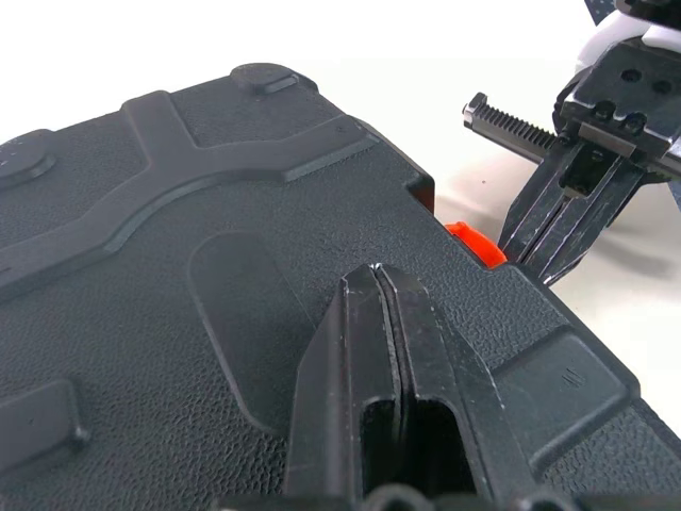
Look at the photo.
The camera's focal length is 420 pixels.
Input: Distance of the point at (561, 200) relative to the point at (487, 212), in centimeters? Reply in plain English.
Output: The Euclidean distance from the point at (487, 212) to the point at (561, 200) measures 5.2 centimeters.
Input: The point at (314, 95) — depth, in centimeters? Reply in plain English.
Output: From where the picture was taken, the point at (314, 95) is about 15.9 centimeters away.
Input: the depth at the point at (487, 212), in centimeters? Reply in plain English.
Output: Along the camera's viewing axis, the point at (487, 212) is 19.2 centimeters out.
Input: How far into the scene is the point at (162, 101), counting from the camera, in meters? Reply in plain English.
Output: Along the camera's viewing axis, the point at (162, 101) is 0.158 meters out.
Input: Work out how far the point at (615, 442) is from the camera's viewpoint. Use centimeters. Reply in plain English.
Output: The point at (615, 442) appears at a camera distance of 8.5 centimeters.
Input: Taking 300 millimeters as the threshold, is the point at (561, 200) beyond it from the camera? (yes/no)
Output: No
